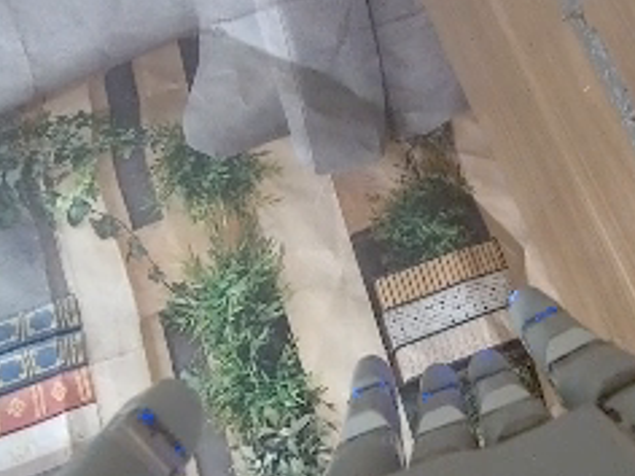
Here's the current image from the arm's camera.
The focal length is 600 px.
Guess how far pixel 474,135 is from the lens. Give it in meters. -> Pixel 474,135 sits about 0.558 meters away.
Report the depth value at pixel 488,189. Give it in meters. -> Roughly 0.542 meters.
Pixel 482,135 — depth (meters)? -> 0.558 meters, roughly.
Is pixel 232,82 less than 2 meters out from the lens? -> yes
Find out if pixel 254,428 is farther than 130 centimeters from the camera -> no
